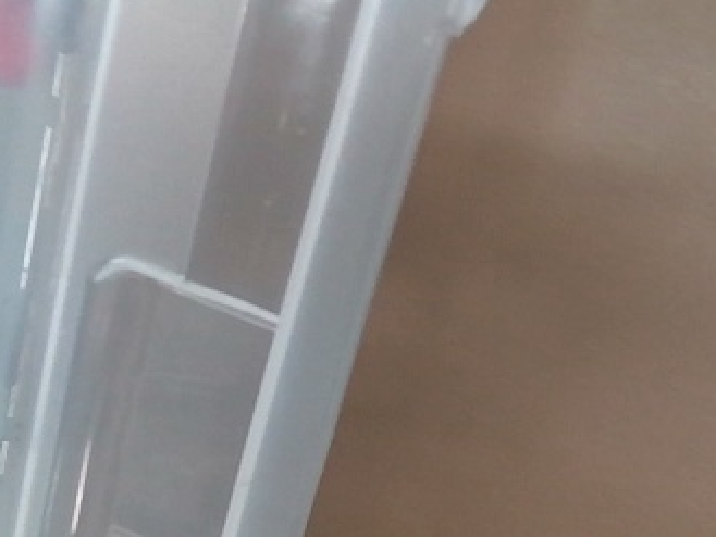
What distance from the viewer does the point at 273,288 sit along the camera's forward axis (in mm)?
272

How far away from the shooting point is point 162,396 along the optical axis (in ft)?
0.754

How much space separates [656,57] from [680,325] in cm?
9.0

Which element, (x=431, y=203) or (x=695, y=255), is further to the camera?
(x=431, y=203)

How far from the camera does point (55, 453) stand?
23.4 centimetres

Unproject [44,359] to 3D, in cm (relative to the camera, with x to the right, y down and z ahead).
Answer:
(-8.9, 2.6, 24.0)

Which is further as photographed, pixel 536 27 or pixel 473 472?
pixel 473 472

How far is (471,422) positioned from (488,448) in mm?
12

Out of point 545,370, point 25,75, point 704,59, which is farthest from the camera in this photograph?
point 545,370

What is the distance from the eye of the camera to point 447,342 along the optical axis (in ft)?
1.036

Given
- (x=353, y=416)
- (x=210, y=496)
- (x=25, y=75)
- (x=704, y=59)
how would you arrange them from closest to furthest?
(x=210, y=496)
(x=25, y=75)
(x=704, y=59)
(x=353, y=416)

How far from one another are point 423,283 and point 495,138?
59 mm

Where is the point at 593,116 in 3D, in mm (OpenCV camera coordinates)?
(80, -51, 288)

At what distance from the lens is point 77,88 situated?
253mm

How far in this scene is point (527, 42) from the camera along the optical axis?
0.292m

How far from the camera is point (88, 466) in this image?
232 mm

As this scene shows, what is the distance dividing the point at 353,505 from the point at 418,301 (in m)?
0.090

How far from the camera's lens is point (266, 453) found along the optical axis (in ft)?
0.490

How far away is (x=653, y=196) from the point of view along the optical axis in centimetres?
28.5

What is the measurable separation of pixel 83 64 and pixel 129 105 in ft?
0.056

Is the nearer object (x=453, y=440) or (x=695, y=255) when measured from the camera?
(x=695, y=255)

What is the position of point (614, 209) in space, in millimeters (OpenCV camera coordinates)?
(88, -20, 290)

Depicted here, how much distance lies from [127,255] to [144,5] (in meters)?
0.074
